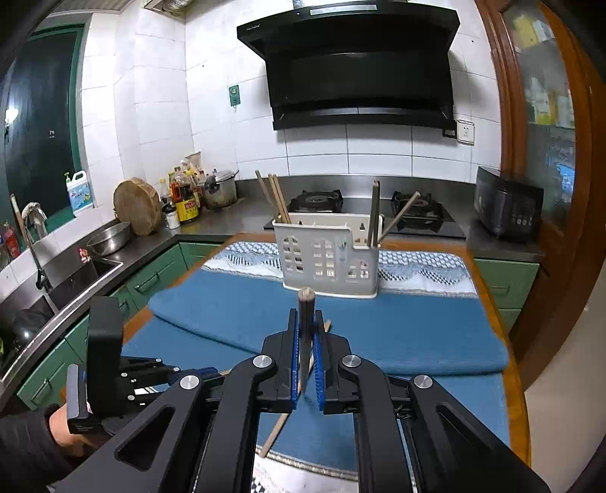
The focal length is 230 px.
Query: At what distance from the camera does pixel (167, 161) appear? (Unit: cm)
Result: 112 cm
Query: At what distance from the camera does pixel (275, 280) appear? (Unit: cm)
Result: 52 cm
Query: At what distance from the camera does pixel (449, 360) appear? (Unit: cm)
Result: 26 cm
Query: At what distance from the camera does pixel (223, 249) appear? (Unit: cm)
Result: 68 cm
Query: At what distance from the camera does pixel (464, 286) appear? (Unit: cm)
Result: 40 cm
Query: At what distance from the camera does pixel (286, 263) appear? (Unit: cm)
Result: 46 cm
